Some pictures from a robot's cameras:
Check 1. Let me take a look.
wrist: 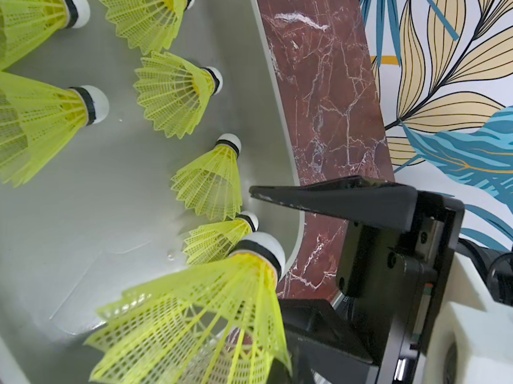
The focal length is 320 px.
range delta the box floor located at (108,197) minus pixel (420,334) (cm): 11
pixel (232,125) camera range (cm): 36
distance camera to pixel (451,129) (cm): 59
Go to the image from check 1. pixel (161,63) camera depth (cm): 29
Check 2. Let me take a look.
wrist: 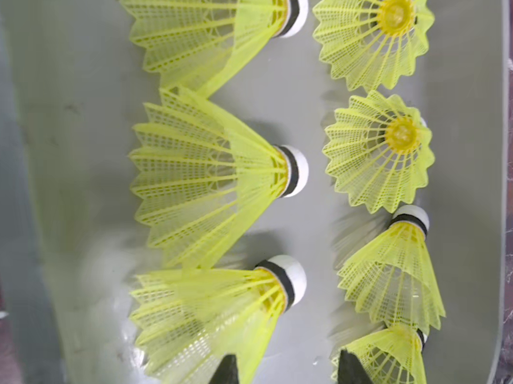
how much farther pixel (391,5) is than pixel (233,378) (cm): 11
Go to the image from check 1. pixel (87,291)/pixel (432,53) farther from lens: pixel (432,53)
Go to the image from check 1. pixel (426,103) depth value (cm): 61
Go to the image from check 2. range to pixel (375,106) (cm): 19
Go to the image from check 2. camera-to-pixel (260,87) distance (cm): 17
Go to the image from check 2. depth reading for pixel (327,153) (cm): 20
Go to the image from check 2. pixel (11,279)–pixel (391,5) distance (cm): 23
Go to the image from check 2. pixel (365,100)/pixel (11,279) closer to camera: pixel (11,279)
